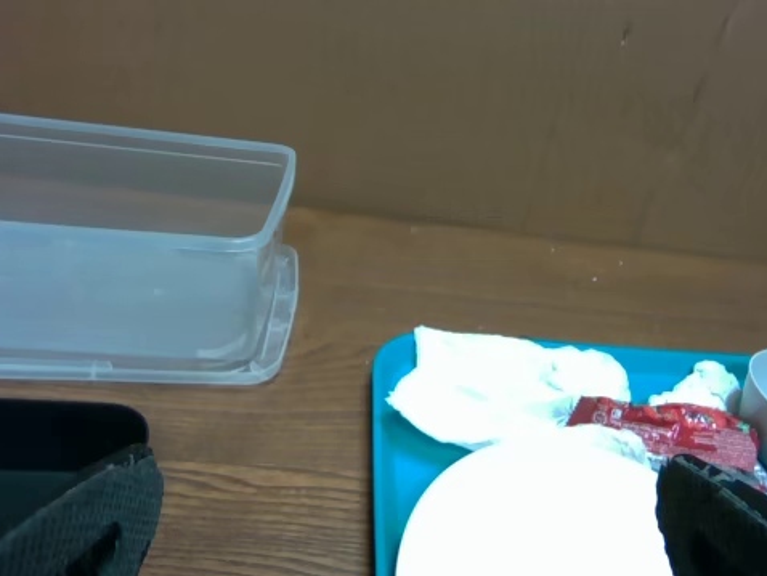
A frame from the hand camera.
1. In this image, how far are the gripper's fingertips from the round white plate at (536, 511)?
(A) 2 in (B) 8 in (C) 4 in (D) 16 in
(B)
2. In this image, how far are the gripper's fingertips from the teal rectangular serving tray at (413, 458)?
(A) 9 in (B) 24 in (C) 15 in
(A)
